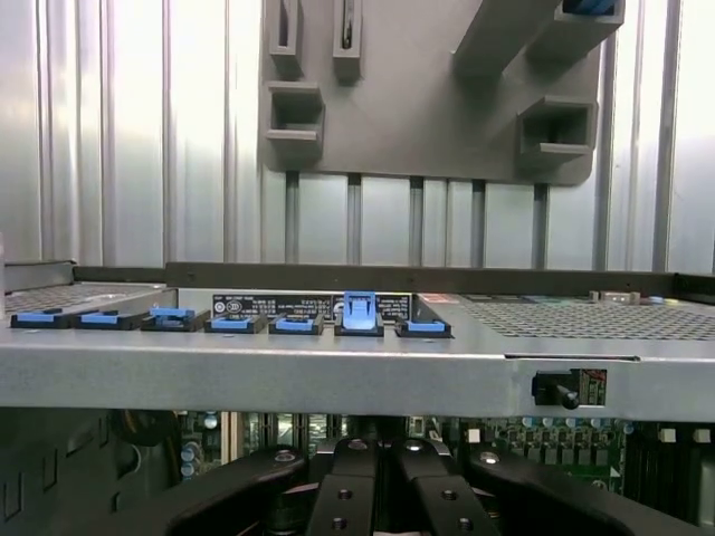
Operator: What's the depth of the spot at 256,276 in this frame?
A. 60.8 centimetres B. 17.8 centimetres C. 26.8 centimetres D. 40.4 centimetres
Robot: C.
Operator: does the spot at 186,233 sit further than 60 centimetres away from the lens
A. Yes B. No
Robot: B.
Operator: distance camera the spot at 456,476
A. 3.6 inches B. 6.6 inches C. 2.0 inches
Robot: A.
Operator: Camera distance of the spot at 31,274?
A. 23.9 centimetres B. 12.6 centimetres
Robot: A.
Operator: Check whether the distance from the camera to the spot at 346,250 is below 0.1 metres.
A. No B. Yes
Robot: A.
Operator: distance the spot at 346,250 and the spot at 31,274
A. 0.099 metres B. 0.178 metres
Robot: B.
